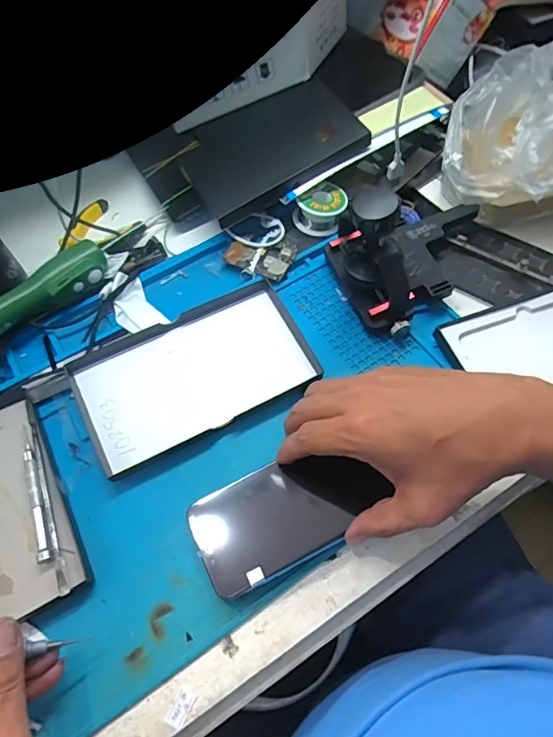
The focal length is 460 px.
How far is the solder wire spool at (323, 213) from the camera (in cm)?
48.2
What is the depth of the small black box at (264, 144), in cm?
46.9
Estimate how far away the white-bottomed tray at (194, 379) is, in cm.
40.3
